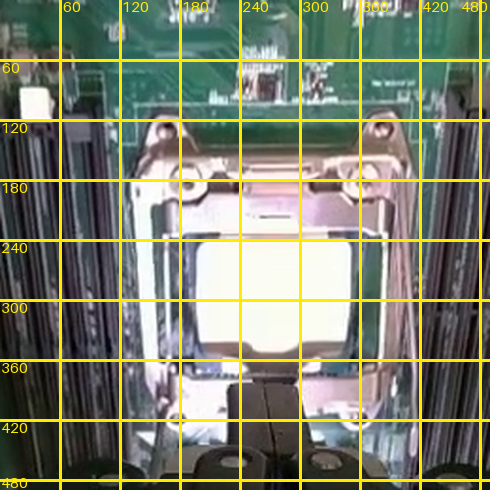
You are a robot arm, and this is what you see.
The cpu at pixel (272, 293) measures 4.3 cm across.
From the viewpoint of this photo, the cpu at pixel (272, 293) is 20.4 cm away.
